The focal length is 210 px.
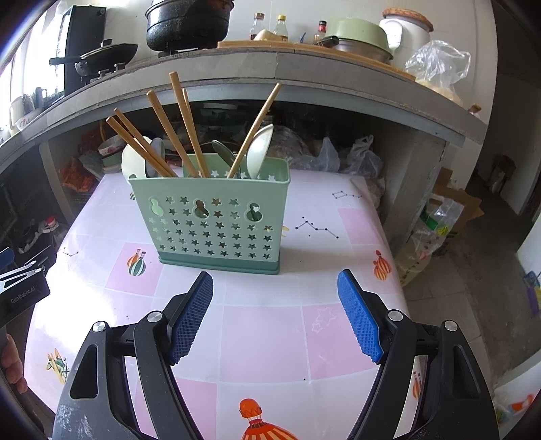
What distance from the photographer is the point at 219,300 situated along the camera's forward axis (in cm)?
24.7

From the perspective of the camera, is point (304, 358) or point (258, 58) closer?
point (304, 358)

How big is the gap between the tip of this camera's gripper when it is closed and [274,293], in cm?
14.4

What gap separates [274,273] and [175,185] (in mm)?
173

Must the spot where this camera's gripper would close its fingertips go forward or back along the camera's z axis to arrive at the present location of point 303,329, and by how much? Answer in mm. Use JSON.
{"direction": "forward", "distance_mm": 94}

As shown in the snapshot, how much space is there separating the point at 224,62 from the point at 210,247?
34.4 cm

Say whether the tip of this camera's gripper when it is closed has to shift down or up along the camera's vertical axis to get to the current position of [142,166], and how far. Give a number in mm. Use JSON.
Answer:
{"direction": "up", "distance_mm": 105}

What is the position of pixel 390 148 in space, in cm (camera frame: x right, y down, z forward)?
(35.6, -23.3, 54.9)

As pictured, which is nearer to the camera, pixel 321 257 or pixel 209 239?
pixel 209 239

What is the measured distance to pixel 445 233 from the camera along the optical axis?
602 millimetres

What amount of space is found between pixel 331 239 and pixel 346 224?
0.179 ft

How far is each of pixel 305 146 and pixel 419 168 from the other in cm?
34.3

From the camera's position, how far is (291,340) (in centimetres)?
21.2

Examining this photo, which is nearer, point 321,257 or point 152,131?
point 321,257

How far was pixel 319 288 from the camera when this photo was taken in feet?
0.89

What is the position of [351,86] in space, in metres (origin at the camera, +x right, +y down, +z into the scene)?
(0.149, -0.268, 0.326)

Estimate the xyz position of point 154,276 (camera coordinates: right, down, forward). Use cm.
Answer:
(-17.8, 7.9, 25.9)

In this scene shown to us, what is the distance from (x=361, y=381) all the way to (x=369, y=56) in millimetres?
686

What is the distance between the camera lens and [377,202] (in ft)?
1.95

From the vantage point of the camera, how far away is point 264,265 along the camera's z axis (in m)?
0.28

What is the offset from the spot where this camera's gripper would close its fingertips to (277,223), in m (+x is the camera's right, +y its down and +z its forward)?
(0.000, -0.036, 0.099)

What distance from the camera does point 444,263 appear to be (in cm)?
93.9

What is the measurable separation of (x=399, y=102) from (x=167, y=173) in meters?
0.45

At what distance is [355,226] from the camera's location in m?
0.37

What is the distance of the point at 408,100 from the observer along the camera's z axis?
32.5 centimetres

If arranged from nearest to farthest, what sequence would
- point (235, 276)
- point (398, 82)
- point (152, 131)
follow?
point (235, 276)
point (398, 82)
point (152, 131)

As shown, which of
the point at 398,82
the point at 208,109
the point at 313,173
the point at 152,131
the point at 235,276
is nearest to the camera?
the point at 235,276
